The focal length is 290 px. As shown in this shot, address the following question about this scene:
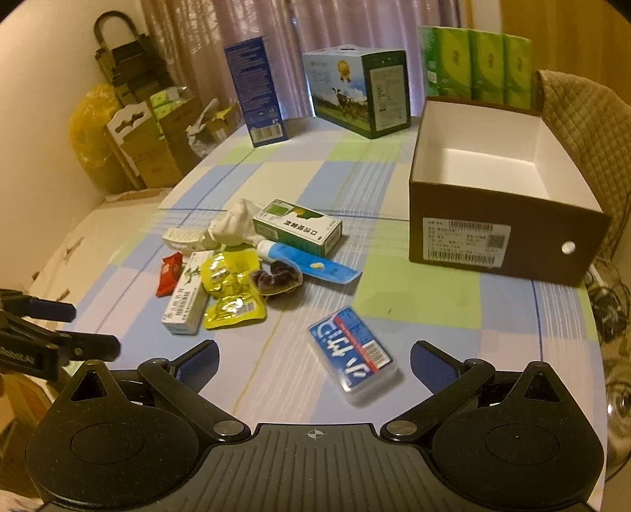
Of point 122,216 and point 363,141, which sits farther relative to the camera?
point 122,216

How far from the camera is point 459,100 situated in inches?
17.58

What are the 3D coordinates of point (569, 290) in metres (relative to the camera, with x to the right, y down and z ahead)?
(0.325, 0.022, 0.273)

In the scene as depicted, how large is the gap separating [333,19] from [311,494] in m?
1.702

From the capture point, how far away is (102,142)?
118.4 centimetres

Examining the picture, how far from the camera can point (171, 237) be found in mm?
421

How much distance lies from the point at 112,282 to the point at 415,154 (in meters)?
0.530

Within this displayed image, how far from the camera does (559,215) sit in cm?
22.3

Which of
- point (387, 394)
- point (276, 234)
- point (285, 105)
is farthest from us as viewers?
point (285, 105)

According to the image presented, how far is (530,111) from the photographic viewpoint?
15.43 inches

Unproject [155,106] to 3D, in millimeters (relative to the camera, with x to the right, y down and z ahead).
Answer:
(-881, -921, 1272)

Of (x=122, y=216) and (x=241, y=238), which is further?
(x=122, y=216)

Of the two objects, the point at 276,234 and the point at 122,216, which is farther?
the point at 122,216

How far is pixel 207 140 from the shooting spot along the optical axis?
1220 millimetres

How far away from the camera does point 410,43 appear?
3.541 ft

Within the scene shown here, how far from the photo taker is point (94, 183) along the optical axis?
138.3 cm

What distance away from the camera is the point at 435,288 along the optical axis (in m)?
0.326

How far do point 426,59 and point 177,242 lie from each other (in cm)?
58.3

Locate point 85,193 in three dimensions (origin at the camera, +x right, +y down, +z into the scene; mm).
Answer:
(-1387, -485, 1345)

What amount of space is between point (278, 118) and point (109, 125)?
3.790 feet

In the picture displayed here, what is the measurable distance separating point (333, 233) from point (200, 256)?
0.192 meters

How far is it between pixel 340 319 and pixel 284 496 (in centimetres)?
24.9

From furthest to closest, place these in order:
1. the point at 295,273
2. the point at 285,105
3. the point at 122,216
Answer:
the point at 285,105 > the point at 122,216 > the point at 295,273
